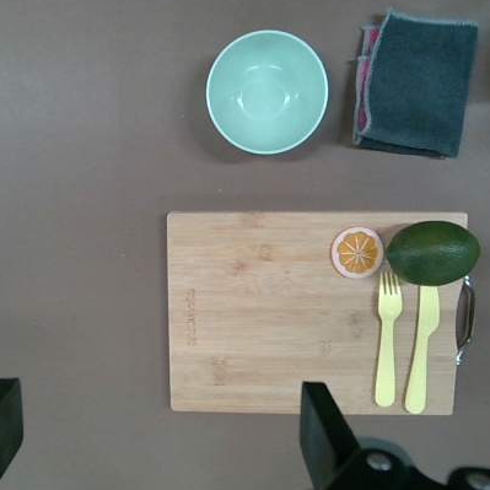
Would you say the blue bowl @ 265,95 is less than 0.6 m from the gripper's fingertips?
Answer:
yes
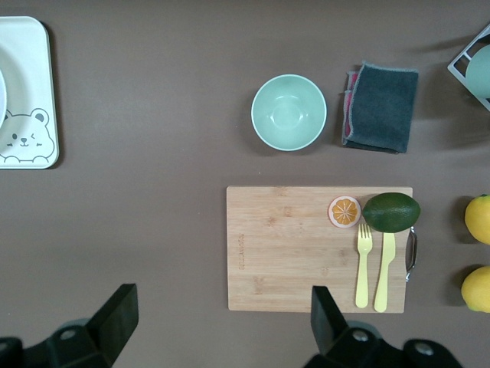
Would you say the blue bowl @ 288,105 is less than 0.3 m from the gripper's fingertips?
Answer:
no
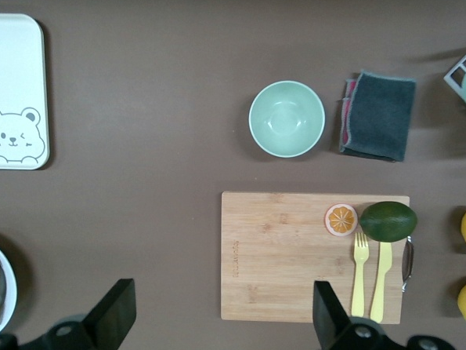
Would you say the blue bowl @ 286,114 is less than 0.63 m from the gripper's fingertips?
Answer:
yes
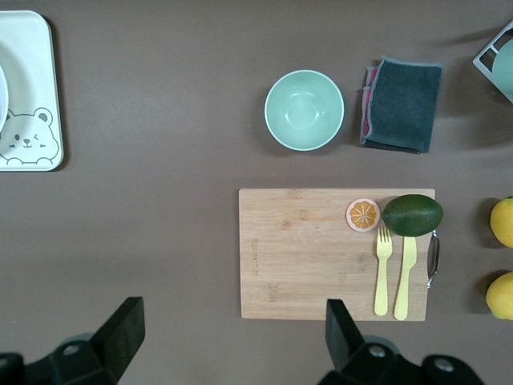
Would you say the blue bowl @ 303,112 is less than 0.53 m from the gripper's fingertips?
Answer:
yes
